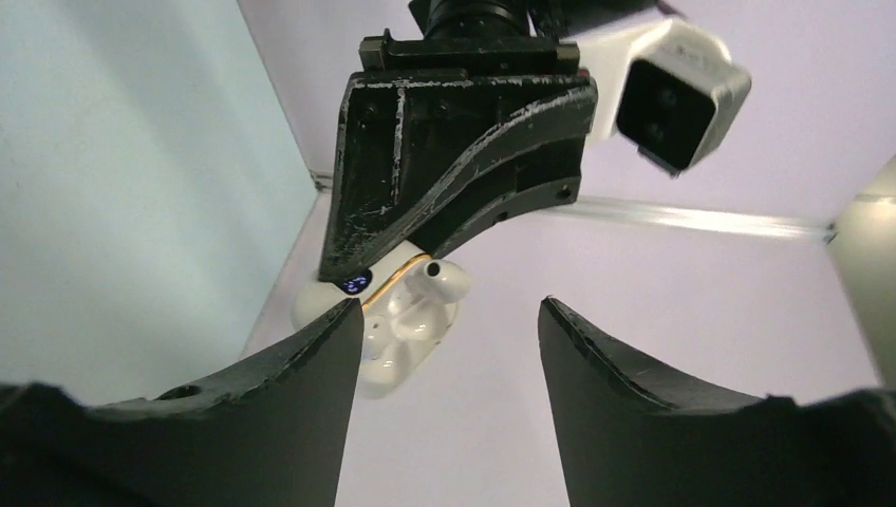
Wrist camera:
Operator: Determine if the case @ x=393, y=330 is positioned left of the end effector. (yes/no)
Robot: yes
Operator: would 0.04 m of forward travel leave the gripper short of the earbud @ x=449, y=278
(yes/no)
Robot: no
